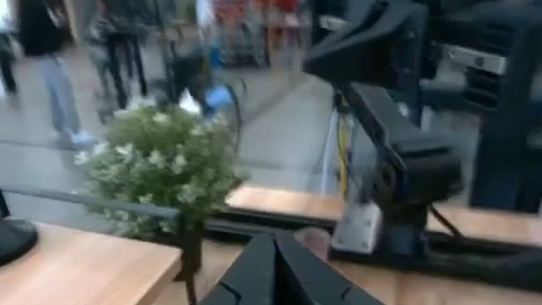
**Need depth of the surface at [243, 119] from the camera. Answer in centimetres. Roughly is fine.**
391

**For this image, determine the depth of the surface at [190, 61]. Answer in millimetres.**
3486

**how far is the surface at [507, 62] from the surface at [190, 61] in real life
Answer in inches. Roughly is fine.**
135

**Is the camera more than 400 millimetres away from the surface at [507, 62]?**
Nope

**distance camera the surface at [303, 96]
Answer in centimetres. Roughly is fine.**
464

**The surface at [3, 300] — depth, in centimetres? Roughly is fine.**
24

